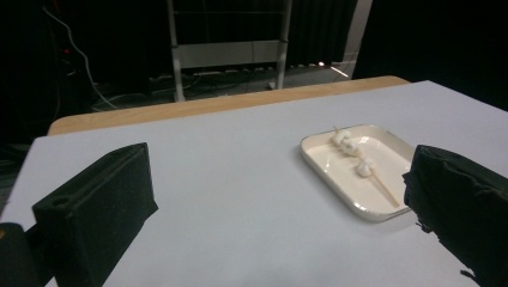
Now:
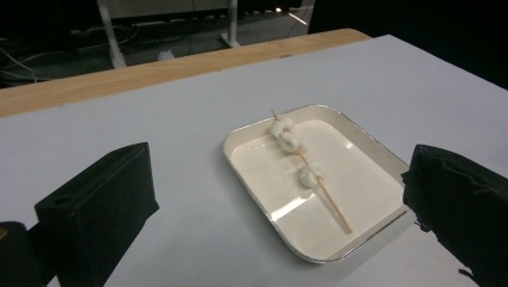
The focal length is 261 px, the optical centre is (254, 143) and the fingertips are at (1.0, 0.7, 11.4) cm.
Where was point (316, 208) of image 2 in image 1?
[371, 190]
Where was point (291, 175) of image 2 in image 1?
[350, 169]
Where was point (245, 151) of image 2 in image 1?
[315, 151]
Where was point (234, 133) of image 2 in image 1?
[307, 138]
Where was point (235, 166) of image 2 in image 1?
[312, 159]
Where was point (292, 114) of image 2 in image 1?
[349, 129]
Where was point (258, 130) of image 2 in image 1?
[323, 139]
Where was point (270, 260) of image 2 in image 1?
[338, 217]
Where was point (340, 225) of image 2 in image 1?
[390, 201]
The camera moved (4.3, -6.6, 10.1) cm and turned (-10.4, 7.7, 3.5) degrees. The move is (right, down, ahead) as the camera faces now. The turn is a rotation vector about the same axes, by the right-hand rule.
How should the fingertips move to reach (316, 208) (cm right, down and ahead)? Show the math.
Match in image 1: (371, 190)
Lens distortion: small
With the camera's turn undone = (371, 190) rotated by (10.4, -7.7, -3.5) degrees = (331, 135)
Disparity in y = 135 − 208 = -73 px
Pixels from centre = 135 − 143 = -8 px
Depth = (focal length × move down − pixels from centre × move ahead) ÷ disparity = (261 × (-6.6) − (-8) × 10.1) ÷ (-73) = (-1722.6 − (-80.8)) ÷ (-73) = -1641.8 ÷ (-73) = 22.5 cm
Right of the camera = (x − centre x) × depth ÷ focal length = (316 − 254) × 22.5 ÷ 261 = 5.3 cm
Down from the camera = (y − centre y) × depth ÷ focal length = (208 − 143) × 22.5 ÷ 261 = 5.6 cm
Offset = (right, down, depth) − fingertips = (5.3, 5.6, 22.5) − (1.0, 0.7, 11.4) = (4.3, 4.9, 11.1) cm
Between the fingers? no
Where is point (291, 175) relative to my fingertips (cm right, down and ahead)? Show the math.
Match in image 1: (350, 169)
Lens distortion: small
With the camera's turn undone = (350, 169) rotated by (10.4, -7.7, -3.5) degrees = (312, 117)
Disparity in y = 117 − 175 = -58 px
Pixels from centre = 117 − 143 = -26 px
Depth = (focal length × move down − pixels from centre × move ahead) ÷ disparity = (261 × (-6.6) − (-26) × 10.1) ÷ (-58) = (-1722.6 − (-262.6)) ÷ (-58) = -1460 ÷ (-58) = 25.2 cm
Right of the camera = (x − centre x) × depth ÷ focal length = (291 − 254) × 25.2 ÷ 261 = 3.6 cm
Down from the camera = (y − centre y) × depth ÷ focal length = (175 − 143) × 25.2 ÷ 261 = 3.1 cm
Offset = (right, down, depth) − fingertips = (3.6, 3.1, 25.2) − (1.0, 0.7, 11.4) = (2.6, 2.4, 13.8) cm
Between the fingers? no
